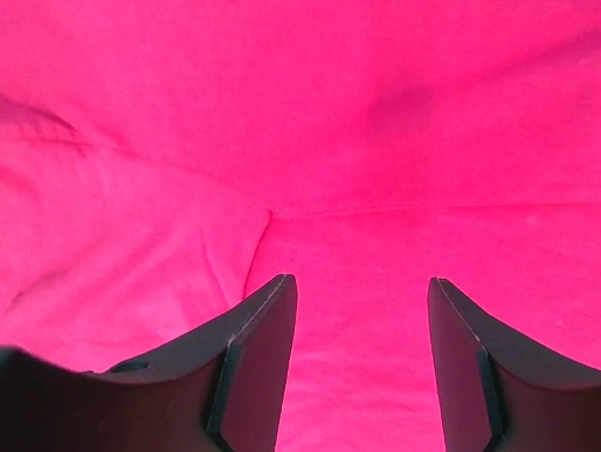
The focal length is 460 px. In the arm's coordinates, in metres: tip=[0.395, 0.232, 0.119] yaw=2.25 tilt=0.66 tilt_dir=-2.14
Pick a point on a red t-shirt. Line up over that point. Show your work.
Red t-shirt: pixel (378, 103)
Spot straight below the gripper: (406, 221)
Gap right in the picture ≈ -0.015 m
Gap up in the picture ≈ 0.060 m
Picture right, in the arm's axes = (cos(yaw), sin(yaw)) = (cos(2.25), sin(2.25)) = (-0.628, 0.778)
Picture up, in the arm's axes = (-sin(yaw), cos(yaw)) = (-0.778, -0.628)
Move = gap right × picture right + gap up × picture up = -0.015 × (-0.628, 0.778) + 0.060 × (-0.778, -0.628) = (-0.037, -0.049) m
Goal = tip + move = (0.395, 0.232) + (-0.037, -0.049) = (0.358, 0.183) m
Length of the move = √((-0.037)² + (-0.049)²) = 0.061 m
Lined up to begin with (within 0.02 m)? 0.061 ≥ 0.02, so no
